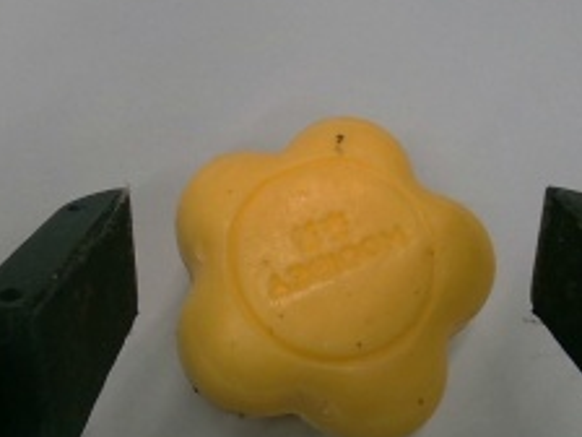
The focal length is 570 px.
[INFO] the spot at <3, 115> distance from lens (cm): 15.0
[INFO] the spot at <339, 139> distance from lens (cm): 11.5
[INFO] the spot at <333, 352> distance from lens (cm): 9.9
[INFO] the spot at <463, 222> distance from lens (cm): 11.1
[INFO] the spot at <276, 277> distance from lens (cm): 10.3
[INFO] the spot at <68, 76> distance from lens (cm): 15.5
